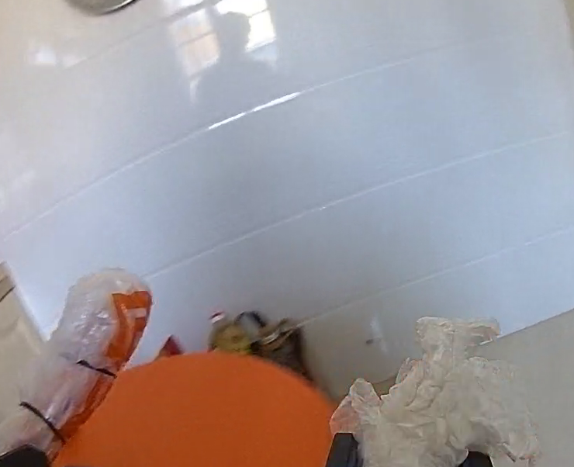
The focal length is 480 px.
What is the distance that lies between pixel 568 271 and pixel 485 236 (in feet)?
1.101

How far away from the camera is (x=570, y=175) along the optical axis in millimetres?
1239

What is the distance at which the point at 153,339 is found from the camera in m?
1.393

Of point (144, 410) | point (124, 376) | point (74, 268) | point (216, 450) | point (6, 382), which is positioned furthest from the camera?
point (74, 268)

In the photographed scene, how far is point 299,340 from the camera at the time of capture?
132.2cm

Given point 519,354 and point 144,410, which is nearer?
point 144,410

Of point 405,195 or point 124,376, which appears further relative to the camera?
point 405,195

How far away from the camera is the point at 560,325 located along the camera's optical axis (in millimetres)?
1375

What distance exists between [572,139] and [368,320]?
0.821m

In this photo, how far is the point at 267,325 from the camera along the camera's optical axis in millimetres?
1379

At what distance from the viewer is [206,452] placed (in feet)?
1.253

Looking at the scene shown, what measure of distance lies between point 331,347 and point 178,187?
2.144 ft

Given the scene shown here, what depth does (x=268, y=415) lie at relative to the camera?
39.6cm

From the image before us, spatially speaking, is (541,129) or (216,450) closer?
(216,450)

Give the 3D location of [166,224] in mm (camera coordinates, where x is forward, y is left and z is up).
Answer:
(1291, 332, 33)

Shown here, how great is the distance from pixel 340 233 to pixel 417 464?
121.6 cm

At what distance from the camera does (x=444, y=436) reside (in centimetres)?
9.8

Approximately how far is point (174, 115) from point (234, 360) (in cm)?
86.3

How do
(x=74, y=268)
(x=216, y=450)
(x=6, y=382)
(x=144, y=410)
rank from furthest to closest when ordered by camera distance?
(x=74, y=268) > (x=6, y=382) > (x=144, y=410) > (x=216, y=450)

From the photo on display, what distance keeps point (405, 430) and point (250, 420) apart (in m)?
0.324

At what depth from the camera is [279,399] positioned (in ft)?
1.356

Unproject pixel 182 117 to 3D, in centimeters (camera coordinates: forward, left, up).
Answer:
(120.6, 27.8, 30.4)

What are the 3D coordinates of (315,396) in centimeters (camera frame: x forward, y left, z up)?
(39.7, -2.2, -14.0)
